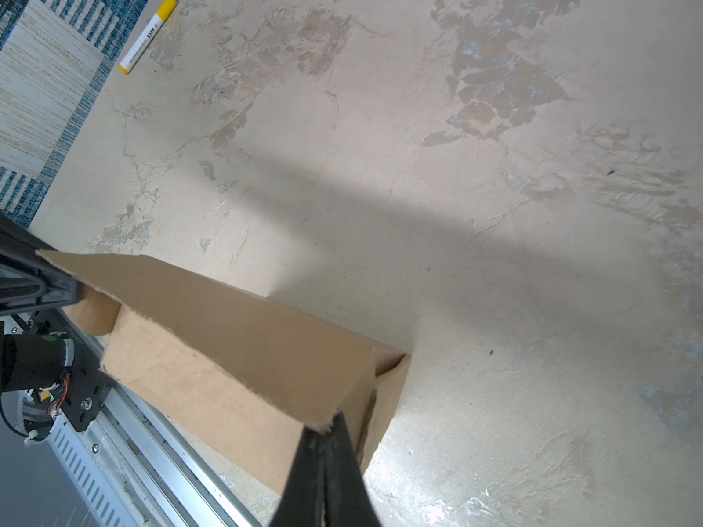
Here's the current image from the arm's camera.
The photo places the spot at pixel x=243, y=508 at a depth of 0.27 meters.
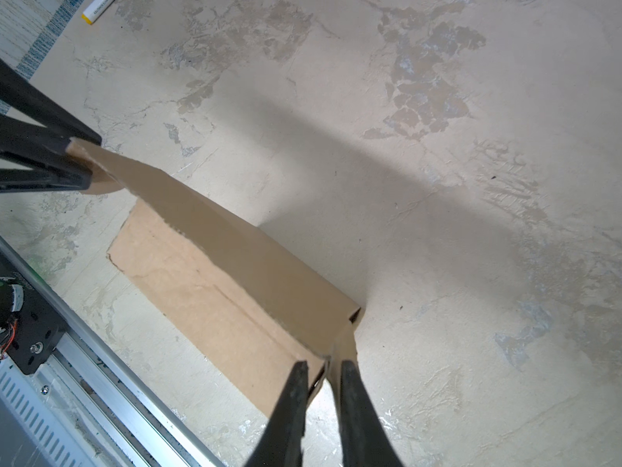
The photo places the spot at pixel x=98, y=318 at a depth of 0.35 meters.
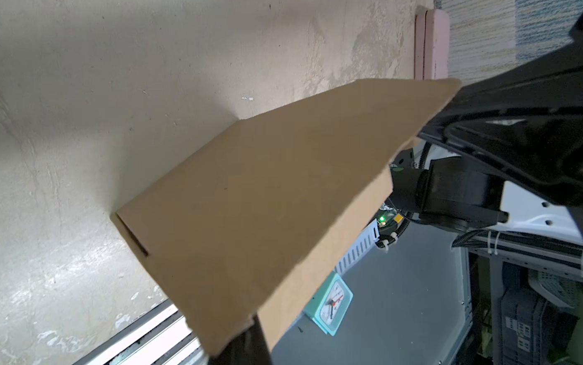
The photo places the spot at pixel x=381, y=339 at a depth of 0.56 meters.
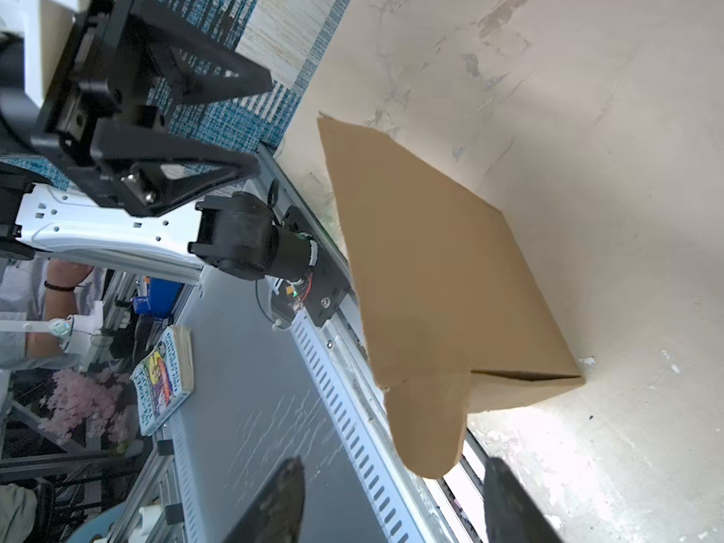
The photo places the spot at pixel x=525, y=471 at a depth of 0.28 meters.
